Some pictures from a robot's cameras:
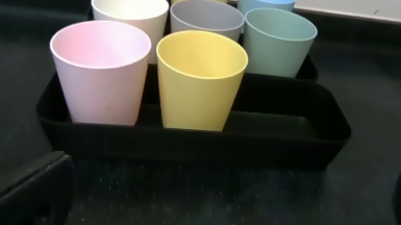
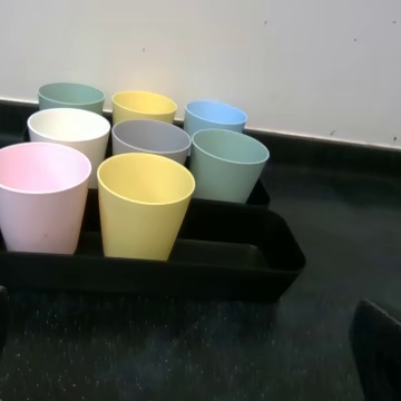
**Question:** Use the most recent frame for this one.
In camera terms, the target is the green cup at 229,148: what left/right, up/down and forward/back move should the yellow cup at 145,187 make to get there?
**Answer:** Right 8.5cm; up 4.4cm; forward 7.3cm.

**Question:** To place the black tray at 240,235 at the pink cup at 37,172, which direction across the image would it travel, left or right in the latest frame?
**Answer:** Left.

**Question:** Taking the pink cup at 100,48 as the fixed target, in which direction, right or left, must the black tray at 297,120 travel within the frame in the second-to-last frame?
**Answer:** Left.

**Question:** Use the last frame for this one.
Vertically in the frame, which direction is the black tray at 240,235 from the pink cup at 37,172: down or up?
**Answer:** Down.

